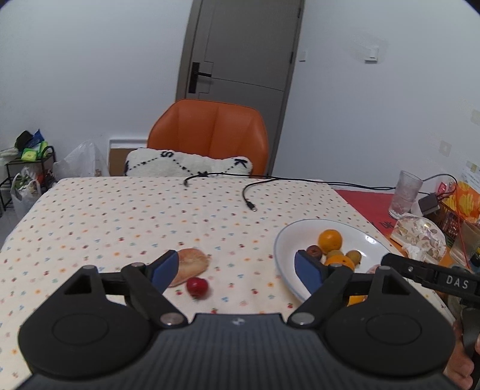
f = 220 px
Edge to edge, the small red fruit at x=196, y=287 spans 25 millimetres.
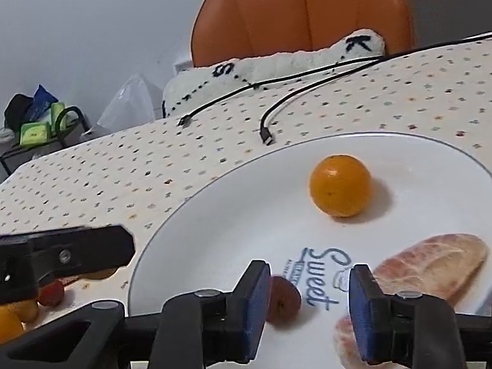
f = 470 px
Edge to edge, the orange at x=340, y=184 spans 39 millimetres.
